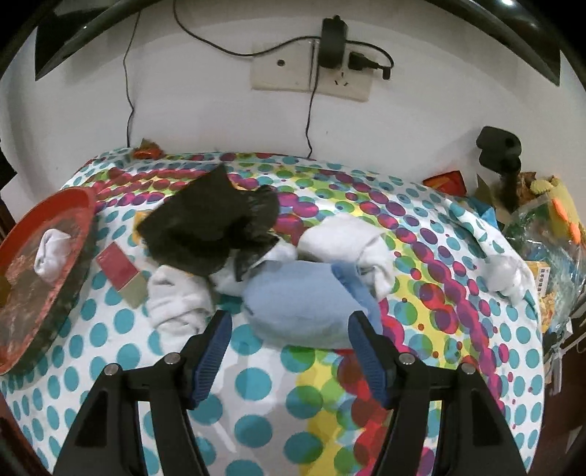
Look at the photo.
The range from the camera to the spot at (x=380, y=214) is 26.4 centimeters.
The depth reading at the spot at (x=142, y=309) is 16.1 centimeters.
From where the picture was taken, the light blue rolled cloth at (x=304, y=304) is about 13.0 centimeters away.
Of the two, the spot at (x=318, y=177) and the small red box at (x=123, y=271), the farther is the spot at (x=318, y=177).
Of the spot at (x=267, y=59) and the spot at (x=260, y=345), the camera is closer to the spot at (x=260, y=345).
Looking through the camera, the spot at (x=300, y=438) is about 10.9 centimeters away.
